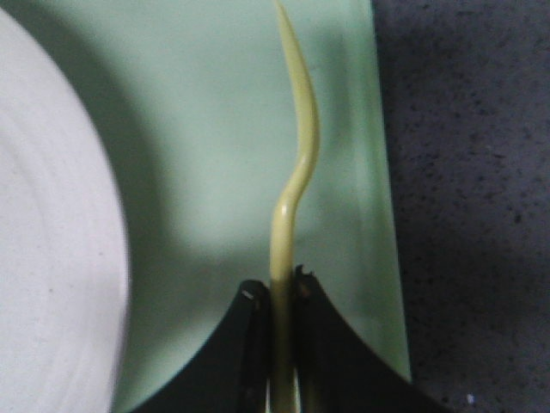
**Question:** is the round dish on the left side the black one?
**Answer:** No, the round dish on the left is white.

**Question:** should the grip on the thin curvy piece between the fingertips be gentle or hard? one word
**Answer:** Gentle

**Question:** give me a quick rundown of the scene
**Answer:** A thin, wavy pale yellow piece, possibly a utensil seen edge-on, runs up from between the dark gripper fingertips. Behind it is a pale green flat surface with a round white dish partly in view on the left. A dark speckled surface fills the right side.

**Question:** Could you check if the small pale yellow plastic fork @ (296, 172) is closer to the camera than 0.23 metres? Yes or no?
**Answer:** yes

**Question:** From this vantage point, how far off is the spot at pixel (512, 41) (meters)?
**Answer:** Looking through the camera, the spot at pixel (512, 41) is about 0.161 metres away.

